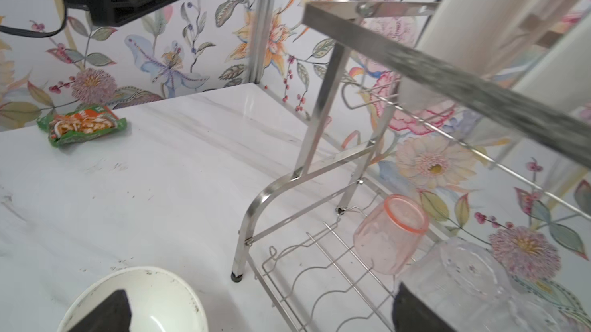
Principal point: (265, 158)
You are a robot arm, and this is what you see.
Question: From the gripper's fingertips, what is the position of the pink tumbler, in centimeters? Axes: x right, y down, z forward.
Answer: 16.3, 4.4, 23.6

